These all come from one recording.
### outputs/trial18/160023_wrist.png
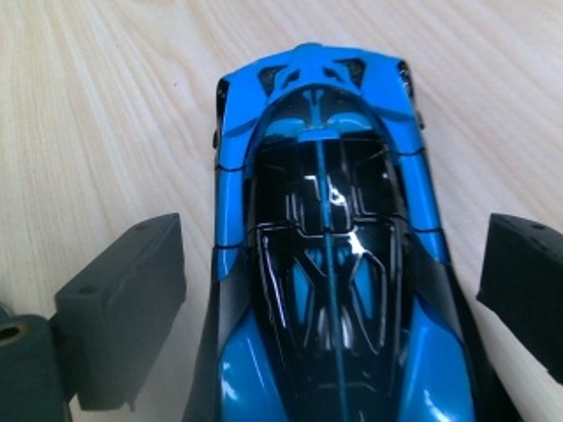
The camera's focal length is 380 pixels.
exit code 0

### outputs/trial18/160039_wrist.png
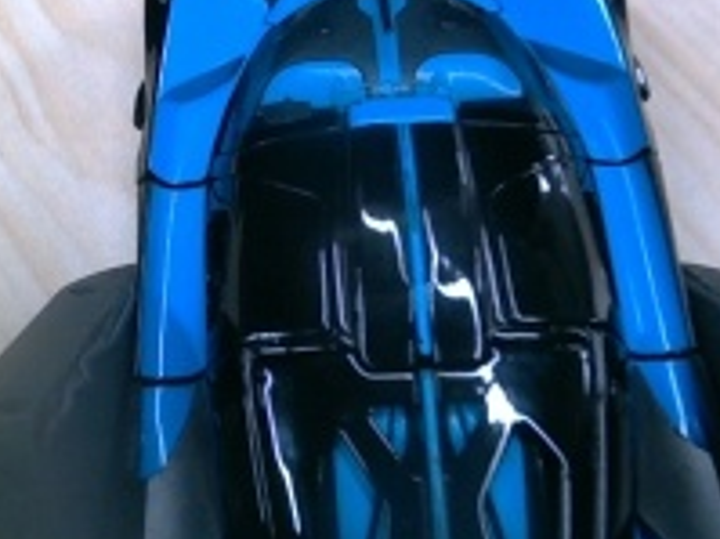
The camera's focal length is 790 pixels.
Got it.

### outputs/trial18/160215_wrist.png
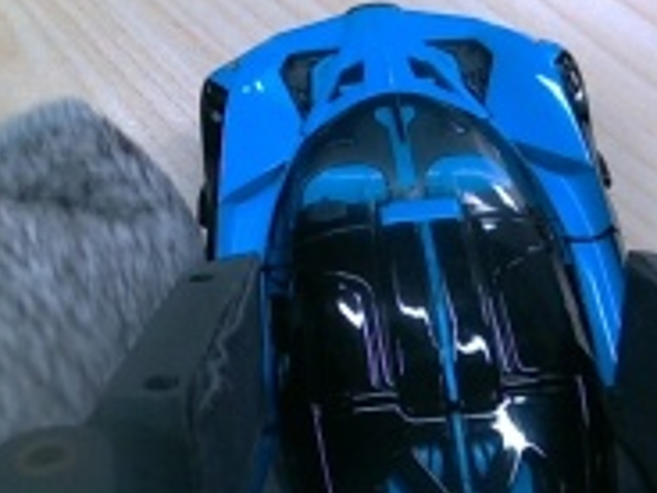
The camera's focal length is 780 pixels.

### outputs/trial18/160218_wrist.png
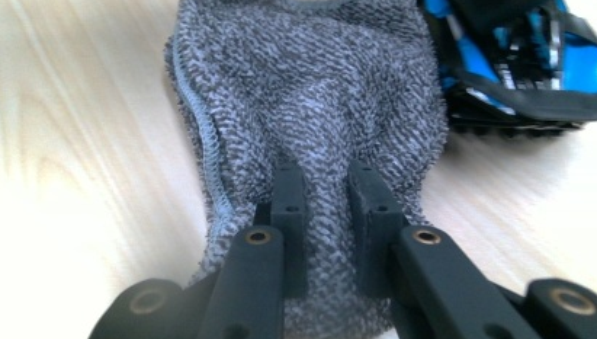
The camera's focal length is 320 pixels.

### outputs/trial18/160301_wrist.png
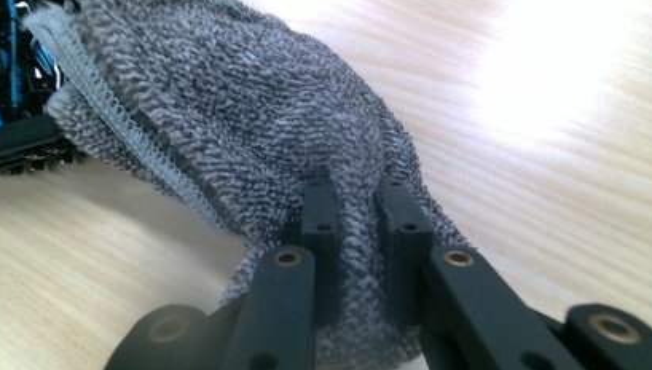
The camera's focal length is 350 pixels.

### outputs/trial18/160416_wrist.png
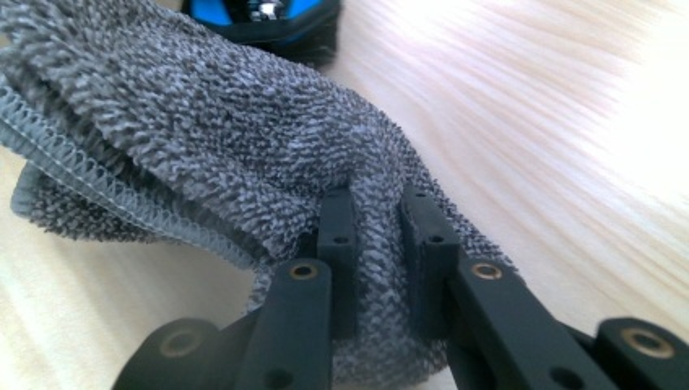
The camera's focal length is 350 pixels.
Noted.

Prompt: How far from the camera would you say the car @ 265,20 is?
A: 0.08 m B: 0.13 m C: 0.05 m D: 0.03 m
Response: B

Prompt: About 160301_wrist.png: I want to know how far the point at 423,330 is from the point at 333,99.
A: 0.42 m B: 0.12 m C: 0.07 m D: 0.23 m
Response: C

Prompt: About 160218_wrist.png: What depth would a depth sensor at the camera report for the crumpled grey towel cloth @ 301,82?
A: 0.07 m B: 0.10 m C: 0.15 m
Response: B

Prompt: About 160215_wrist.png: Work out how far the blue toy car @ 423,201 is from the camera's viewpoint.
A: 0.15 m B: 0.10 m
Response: B

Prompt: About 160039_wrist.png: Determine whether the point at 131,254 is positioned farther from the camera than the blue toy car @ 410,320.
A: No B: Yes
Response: B

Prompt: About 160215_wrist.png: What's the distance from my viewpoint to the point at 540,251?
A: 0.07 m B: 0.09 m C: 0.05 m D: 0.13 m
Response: B

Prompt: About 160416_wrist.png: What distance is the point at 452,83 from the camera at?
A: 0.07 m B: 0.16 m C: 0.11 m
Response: B

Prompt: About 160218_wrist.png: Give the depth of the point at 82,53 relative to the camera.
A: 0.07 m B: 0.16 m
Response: B

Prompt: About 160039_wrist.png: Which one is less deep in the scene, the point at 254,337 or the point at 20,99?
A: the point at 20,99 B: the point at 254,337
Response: B

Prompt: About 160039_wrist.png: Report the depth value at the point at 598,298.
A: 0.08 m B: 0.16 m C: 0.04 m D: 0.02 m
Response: A

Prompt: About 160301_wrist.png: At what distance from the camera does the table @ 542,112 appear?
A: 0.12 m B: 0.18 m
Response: B

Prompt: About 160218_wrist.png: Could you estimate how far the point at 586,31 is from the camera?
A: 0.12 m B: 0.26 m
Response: A

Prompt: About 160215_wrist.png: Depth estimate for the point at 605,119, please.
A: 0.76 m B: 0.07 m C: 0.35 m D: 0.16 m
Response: D

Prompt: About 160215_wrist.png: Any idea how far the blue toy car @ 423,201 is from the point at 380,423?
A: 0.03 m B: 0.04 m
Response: A

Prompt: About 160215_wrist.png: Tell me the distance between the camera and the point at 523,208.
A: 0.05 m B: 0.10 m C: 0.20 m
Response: B

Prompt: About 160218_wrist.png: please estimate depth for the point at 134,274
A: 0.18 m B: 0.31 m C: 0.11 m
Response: C

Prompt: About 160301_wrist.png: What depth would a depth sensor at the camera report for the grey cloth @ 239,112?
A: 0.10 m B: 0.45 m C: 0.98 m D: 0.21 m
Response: A

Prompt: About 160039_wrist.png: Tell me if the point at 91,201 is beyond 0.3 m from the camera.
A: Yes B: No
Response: B

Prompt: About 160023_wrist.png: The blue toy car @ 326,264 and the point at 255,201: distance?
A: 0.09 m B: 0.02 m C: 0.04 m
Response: B

